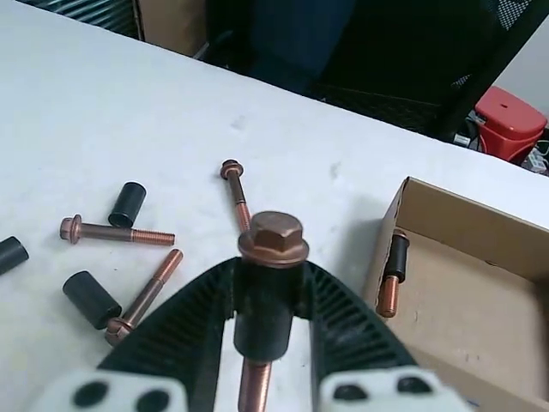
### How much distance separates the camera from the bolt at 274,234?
0.116 m.

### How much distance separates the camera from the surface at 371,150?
0.417 m.

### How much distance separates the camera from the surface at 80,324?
0.230 m.

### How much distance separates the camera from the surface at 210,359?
0.093 m.

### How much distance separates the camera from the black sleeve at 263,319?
0.124 m.

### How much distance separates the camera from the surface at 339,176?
0.375 m.

